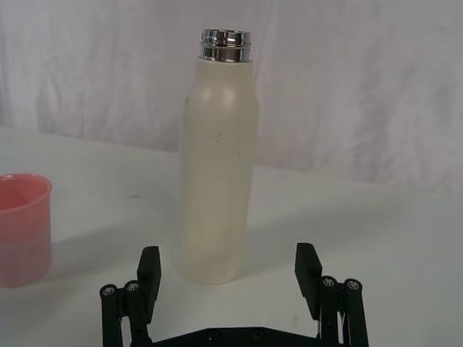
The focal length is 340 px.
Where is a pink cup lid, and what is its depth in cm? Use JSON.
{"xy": [9, 228], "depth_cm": 27.3}
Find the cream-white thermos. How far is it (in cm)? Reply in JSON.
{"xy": [220, 174], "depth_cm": 27.9}
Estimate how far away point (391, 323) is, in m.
0.290
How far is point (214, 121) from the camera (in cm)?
26.5
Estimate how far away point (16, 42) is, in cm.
67.9
